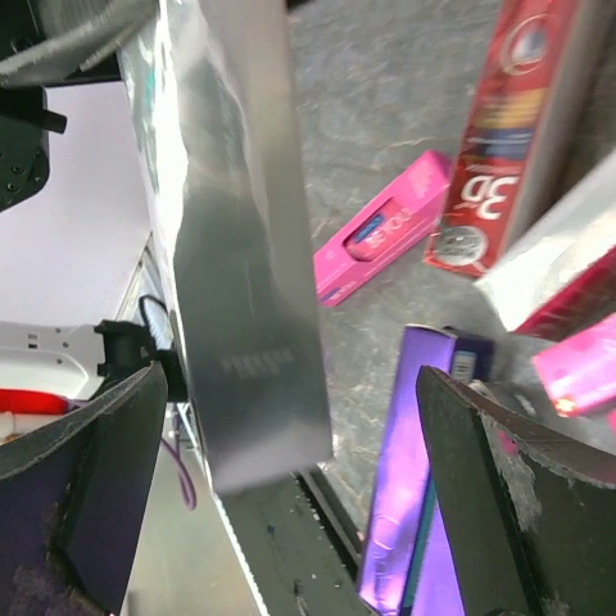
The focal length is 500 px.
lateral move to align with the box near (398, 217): right 3.2 inches
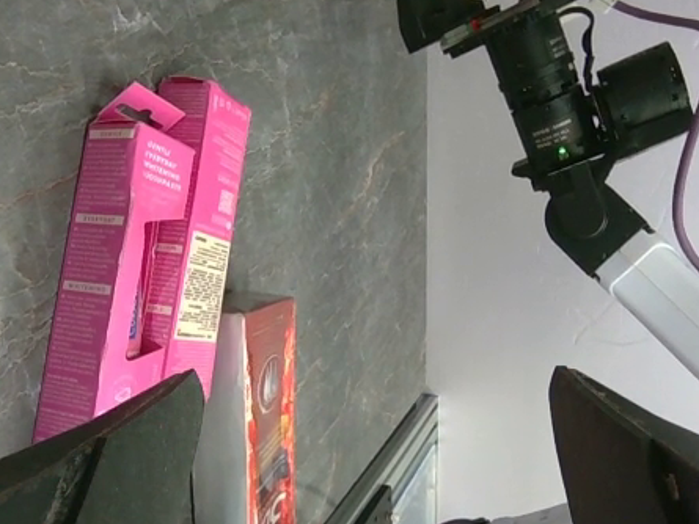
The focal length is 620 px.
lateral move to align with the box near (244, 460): left 3.0 inches
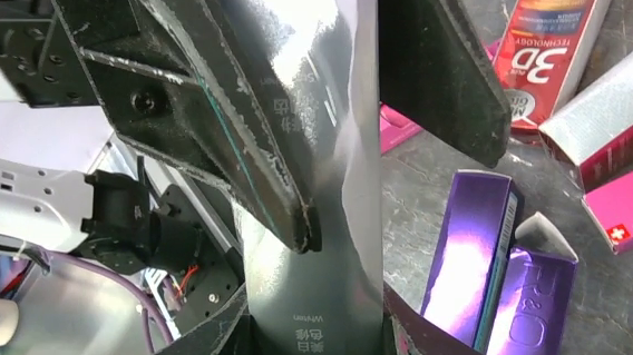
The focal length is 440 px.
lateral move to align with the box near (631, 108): right 7.2 inches
